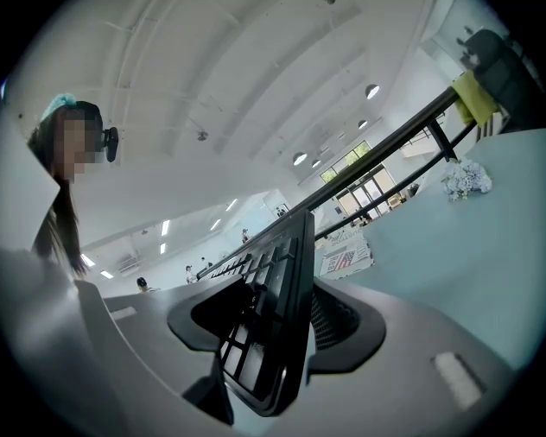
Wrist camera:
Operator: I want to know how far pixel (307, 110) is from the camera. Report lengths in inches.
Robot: around 129.0 in
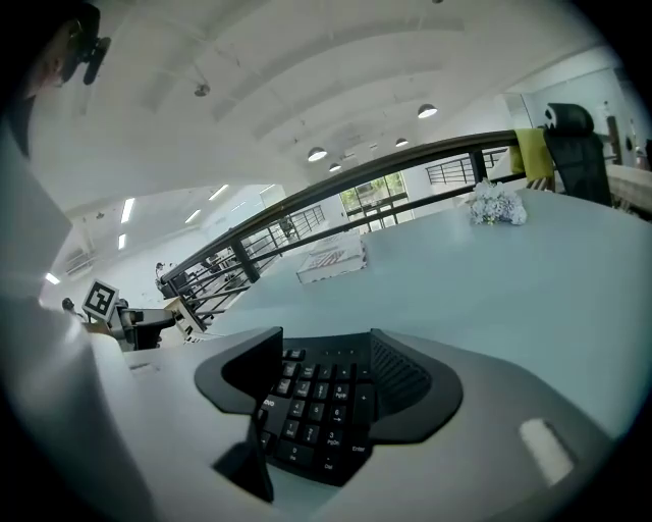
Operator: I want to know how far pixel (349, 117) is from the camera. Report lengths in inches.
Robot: around 139.6 in
